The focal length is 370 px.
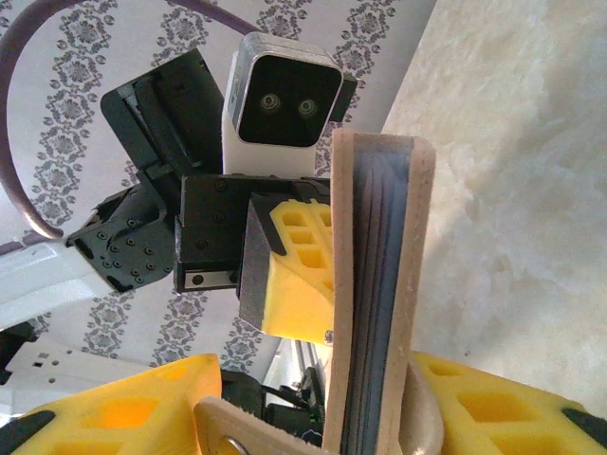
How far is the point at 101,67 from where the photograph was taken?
576 millimetres

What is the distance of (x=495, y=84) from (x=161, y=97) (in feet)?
0.955

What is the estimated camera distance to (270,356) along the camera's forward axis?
78.6 cm

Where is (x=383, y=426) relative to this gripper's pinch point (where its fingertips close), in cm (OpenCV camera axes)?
(1.5, 0.3, -2.1)

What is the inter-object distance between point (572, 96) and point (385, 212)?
26.7cm

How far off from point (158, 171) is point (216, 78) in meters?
0.422

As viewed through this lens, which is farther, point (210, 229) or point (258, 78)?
point (210, 229)

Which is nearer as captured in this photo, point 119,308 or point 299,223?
point 299,223

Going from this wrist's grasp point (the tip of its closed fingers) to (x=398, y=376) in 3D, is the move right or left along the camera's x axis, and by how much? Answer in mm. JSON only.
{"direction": "right", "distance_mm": 17}

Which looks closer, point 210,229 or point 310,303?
point 310,303

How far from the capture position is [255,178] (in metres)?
0.179

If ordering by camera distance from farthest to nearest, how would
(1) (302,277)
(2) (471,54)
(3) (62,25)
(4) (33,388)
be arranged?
(3) (62,25) > (2) (471,54) > (4) (33,388) > (1) (302,277)

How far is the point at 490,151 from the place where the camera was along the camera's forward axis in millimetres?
316

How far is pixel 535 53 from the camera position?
0.299m

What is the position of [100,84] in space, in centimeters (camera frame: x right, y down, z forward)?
(-32.2, -23.2, 58.4)

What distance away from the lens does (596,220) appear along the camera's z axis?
208 mm

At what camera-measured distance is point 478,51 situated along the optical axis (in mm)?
384

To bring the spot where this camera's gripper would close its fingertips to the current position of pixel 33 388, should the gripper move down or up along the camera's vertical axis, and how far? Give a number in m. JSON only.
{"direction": "down", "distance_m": 0.115}

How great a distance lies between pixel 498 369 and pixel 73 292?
12.33 inches

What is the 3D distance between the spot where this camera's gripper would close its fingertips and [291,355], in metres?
0.603

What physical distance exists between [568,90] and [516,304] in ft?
0.502

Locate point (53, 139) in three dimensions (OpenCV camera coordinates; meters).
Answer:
(-0.408, -0.150, 0.602)

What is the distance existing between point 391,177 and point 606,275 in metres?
0.197

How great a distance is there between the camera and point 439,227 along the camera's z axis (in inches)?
13.89

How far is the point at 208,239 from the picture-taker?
18.2cm

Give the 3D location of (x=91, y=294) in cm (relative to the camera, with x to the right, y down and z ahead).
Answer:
(-16.5, 4.9, 28.8)

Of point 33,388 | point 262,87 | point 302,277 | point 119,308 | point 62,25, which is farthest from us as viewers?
point 119,308
